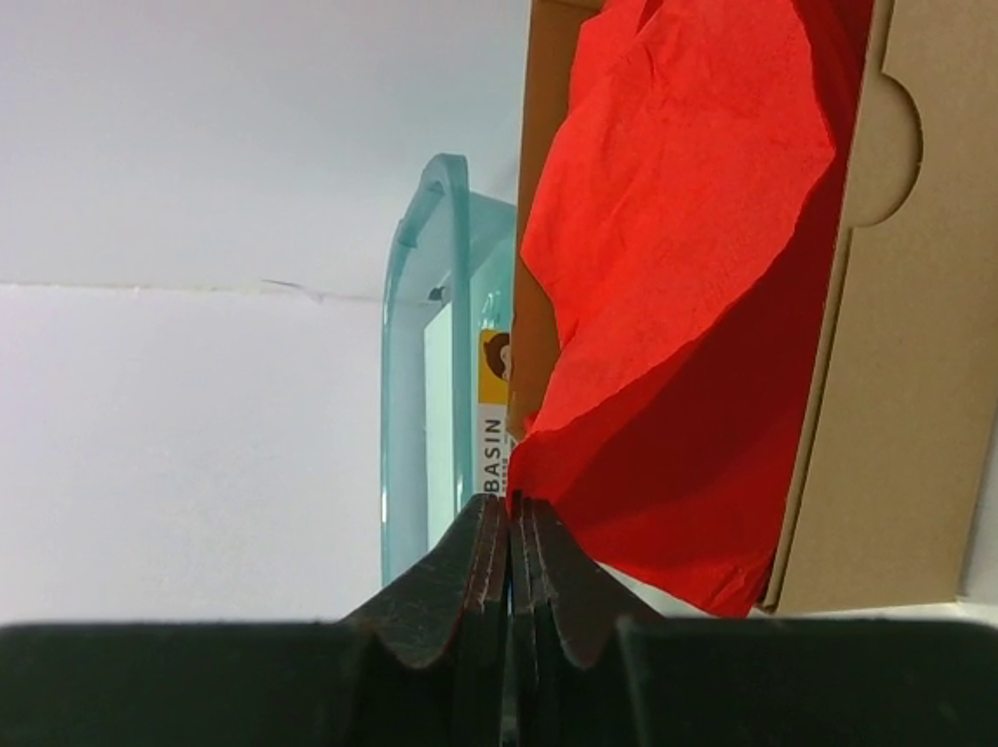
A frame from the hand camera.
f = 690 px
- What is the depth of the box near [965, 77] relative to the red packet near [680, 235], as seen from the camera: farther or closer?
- closer
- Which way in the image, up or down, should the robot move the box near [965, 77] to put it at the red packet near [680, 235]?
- down
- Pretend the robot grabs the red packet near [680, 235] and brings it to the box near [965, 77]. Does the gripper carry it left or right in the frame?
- right
